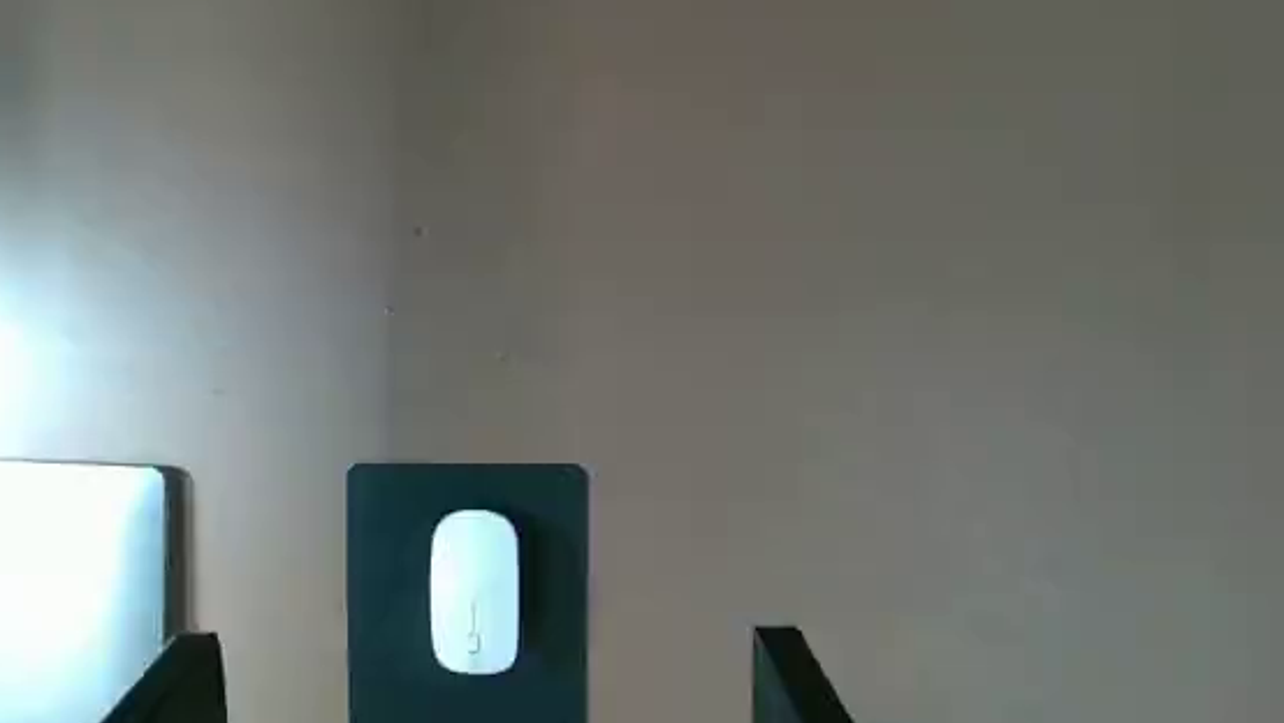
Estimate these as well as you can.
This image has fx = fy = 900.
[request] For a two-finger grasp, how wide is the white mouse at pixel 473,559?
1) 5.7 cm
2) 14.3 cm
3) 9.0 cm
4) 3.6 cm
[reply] 1
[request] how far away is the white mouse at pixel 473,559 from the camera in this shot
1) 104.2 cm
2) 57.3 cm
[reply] 2
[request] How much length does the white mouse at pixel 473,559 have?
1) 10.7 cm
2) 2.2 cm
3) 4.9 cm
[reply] 1
